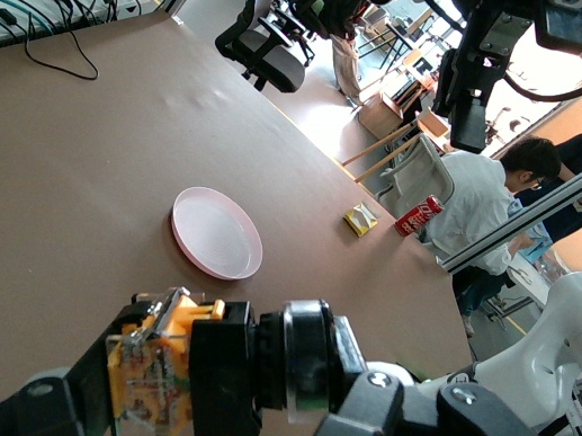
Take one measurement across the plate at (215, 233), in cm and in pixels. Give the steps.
Actual size ~ 18.4 cm
Edge pixels: (178, 197), (253, 272)
Size in pixels = sqrt((253 - 178)**2 + (272 - 197)**2) = 106 px
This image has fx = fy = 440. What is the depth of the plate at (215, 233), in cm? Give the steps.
Depth = focal length * actual size / size in pixels = 440 * 18.4 / 106 = 76.4 cm
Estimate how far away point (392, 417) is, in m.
0.097
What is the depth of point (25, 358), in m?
0.440
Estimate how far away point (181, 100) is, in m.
1.009
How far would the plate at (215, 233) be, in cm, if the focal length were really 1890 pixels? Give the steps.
Depth = focal length * actual size / size in pixels = 1890 * 18.4 / 106 = 328.1 cm
